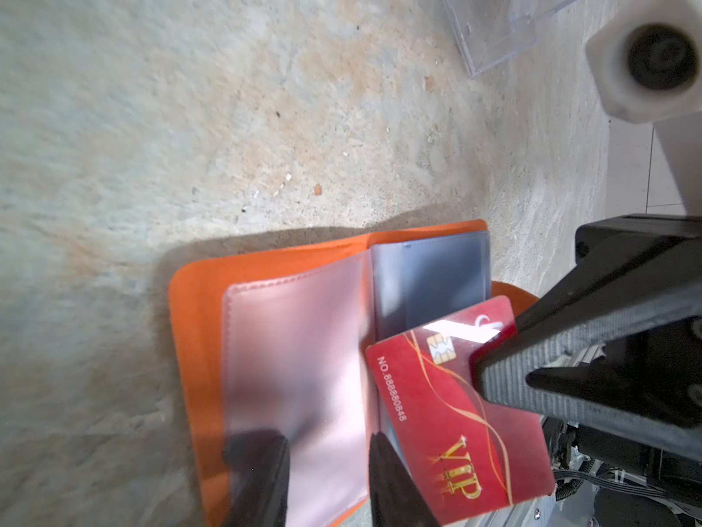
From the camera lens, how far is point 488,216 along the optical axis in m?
0.208

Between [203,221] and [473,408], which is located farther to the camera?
[473,408]

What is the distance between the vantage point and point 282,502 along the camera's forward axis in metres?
0.078

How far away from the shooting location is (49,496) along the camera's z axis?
5.5cm

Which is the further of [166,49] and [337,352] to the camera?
[337,352]

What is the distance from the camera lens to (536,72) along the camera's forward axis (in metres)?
0.260

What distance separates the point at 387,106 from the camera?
129 millimetres

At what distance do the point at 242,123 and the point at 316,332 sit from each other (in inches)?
2.51

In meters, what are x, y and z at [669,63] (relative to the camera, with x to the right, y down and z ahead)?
(0.092, -0.054, 0.098)

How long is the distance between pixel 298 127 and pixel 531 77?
0.243 m

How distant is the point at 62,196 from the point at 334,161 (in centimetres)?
7.8

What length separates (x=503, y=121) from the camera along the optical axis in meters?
0.218

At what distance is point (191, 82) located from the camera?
2.92 inches

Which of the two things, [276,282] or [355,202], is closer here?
[276,282]

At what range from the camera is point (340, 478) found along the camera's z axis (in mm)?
108

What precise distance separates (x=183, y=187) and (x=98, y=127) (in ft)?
0.063

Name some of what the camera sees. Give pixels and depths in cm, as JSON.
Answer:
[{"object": "open holder", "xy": [190, 328], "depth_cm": 7.1}, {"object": "red card", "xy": [446, 420], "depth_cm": 11.6}, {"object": "table", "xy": [150, 136], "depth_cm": 6.8}]

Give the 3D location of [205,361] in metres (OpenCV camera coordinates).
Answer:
(-0.038, 0.024, 0.073)
